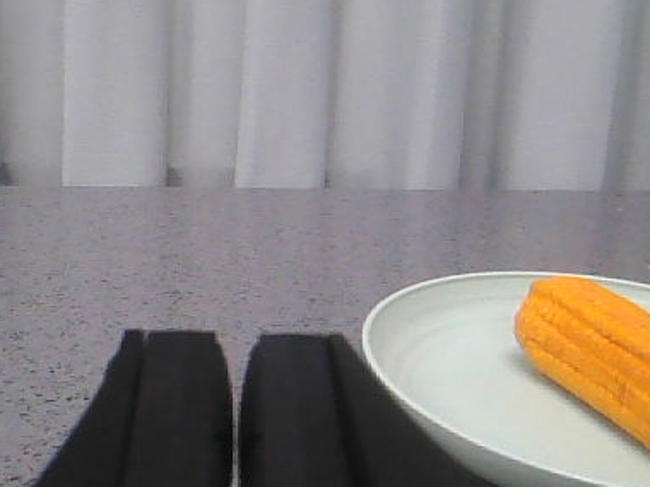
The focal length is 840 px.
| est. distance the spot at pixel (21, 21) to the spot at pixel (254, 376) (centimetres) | 65.9 |
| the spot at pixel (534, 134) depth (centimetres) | 75.0 |
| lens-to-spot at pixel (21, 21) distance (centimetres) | 68.2 |
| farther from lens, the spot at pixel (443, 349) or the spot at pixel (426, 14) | spot at pixel (426, 14) |
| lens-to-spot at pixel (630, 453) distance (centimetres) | 34.4 |
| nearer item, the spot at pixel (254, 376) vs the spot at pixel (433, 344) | spot at pixel (254, 376) |
